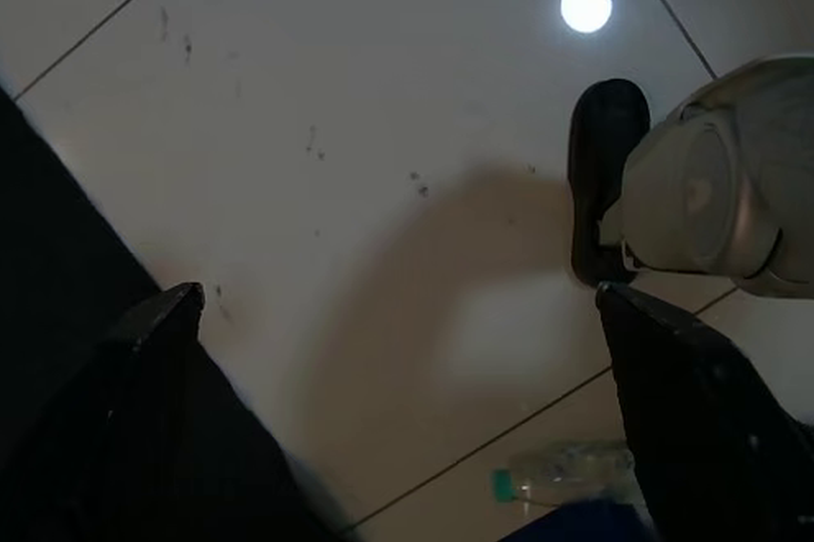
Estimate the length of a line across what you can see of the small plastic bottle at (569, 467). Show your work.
Actual span ≈ 5.3 cm
Opposite edges: (568, 500), (570, 440)
Apparent span = √((570 - 568)² + (500 - 440)²) = 60 px
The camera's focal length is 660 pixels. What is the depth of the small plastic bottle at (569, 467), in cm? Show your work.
Distance from the camera = focal length · actual span / apparent span = 660 · 5.3 / 60 = 58.3 cm
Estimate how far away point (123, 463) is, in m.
0.076
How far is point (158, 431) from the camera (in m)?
0.087
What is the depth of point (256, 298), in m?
0.633
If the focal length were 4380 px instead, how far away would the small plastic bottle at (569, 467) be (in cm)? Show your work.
Distance from the camera = focal length · actual span / apparent span = 4380 · 5.3 / 60 = 386.9 cm
